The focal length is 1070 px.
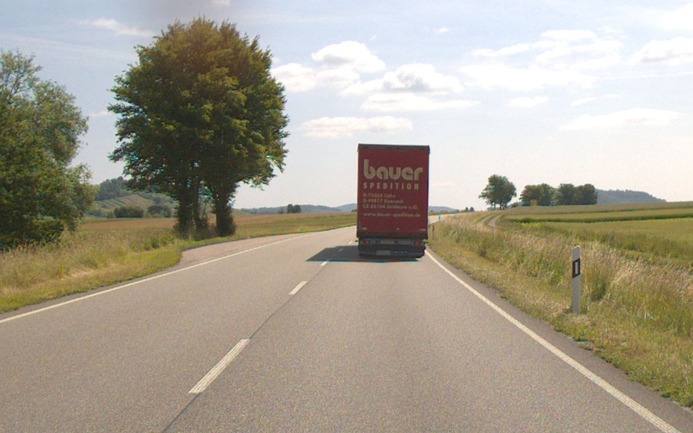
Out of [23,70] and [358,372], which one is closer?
[358,372]

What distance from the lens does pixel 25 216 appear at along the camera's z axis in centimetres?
6212

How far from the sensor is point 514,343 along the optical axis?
1338 centimetres

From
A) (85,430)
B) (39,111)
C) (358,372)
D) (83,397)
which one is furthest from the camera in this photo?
(39,111)

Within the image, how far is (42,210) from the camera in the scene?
61388 mm

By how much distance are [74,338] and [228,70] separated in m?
55.0

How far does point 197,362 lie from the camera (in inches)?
448

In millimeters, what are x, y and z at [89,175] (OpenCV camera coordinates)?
(-18852, -2855, 79423)

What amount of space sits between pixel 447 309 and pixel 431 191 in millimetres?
19441

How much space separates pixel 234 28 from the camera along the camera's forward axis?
68.6 metres

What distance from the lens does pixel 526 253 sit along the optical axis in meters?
33.7

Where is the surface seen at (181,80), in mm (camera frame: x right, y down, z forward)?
(-9914, -7814, 64884)

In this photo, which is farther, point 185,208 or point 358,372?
point 185,208

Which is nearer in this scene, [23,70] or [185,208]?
[185,208]

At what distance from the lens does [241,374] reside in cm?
1049

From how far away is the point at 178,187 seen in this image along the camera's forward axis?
6605cm

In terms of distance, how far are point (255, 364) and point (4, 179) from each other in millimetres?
51051

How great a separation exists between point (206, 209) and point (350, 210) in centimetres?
3281

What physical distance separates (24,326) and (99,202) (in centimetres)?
6577

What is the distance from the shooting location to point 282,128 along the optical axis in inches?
2827

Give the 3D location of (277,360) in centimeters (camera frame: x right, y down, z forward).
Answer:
(-74, 147, 1151)

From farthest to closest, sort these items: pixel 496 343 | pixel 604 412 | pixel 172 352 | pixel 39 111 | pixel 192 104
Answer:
pixel 39 111
pixel 192 104
pixel 496 343
pixel 172 352
pixel 604 412

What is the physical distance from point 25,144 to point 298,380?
180ft
